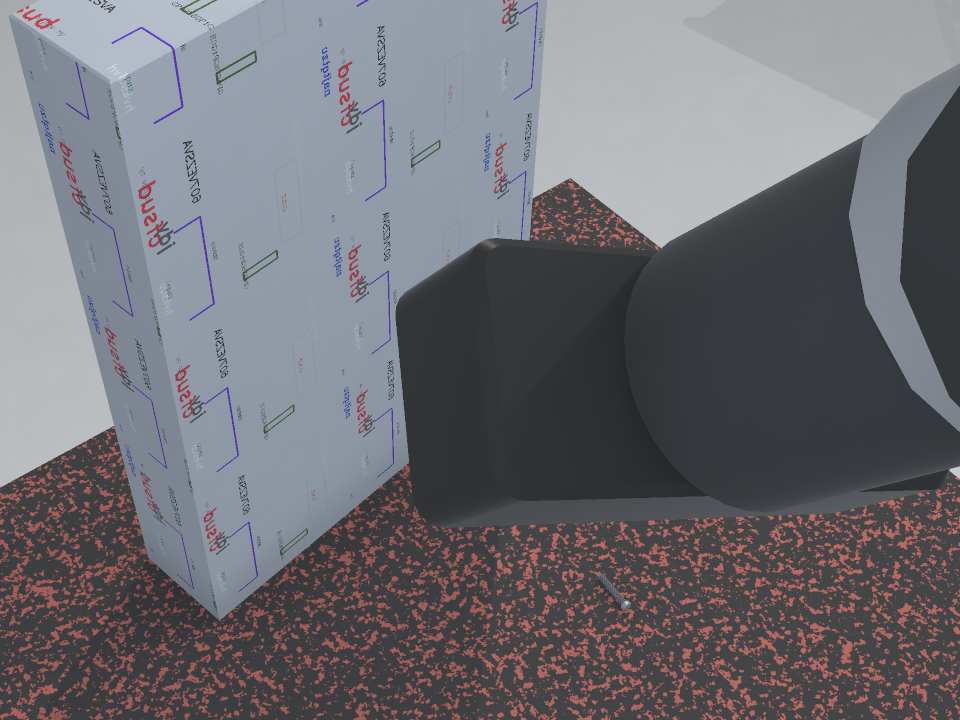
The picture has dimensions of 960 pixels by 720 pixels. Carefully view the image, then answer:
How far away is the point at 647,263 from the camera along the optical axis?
1.079ft

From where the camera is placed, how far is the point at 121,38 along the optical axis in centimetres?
42.8

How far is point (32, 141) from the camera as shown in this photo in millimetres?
1992

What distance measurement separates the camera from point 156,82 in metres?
0.43

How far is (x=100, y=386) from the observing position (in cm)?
169.2

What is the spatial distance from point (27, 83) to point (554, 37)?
1.81 meters

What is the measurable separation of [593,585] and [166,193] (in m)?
0.29

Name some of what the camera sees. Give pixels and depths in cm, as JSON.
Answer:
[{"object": "bolt", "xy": [615, 593], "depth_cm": 64.6}]

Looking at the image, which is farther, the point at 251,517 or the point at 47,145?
the point at 251,517

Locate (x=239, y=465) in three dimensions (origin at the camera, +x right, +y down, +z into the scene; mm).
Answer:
(-98, 43, 578)

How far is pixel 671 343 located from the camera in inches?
11.97

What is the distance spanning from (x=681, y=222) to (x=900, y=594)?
51.15 inches

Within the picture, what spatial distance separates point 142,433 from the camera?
56.5 cm

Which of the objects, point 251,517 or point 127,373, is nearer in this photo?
point 127,373

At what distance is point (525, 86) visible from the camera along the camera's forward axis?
59.4cm

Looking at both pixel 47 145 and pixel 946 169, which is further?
pixel 47 145

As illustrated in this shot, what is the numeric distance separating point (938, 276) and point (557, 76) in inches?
77.14

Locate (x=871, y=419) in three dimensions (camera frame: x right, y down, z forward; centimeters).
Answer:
(7.5, 1.1, 26.9)
